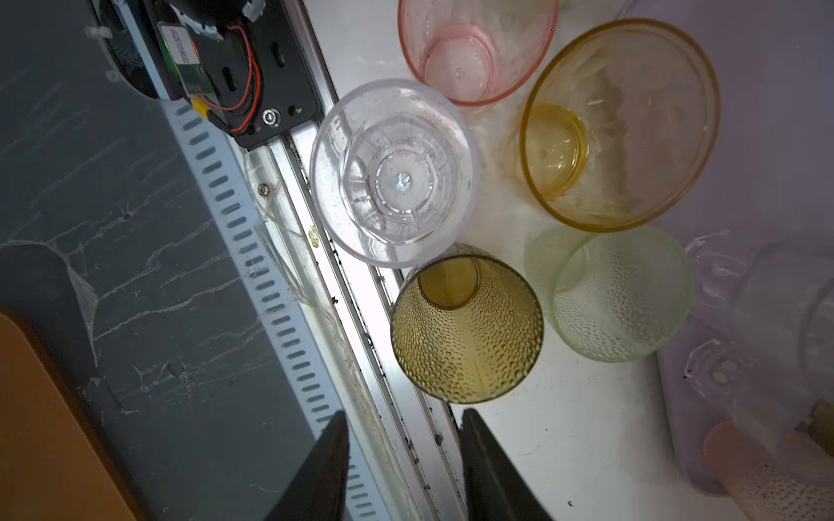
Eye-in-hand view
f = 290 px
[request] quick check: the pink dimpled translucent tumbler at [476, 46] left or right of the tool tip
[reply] Right.
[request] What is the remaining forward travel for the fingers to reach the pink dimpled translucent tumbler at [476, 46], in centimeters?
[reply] 18.5 centimeters.
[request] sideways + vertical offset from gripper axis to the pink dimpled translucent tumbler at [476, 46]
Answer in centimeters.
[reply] 4.9 centimeters to the right, then 12.2 centimeters up.
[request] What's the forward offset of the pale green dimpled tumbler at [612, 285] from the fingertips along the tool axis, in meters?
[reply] 0.114 meters.
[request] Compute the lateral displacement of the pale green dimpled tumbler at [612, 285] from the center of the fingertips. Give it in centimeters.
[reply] 14.5 centimeters to the right.
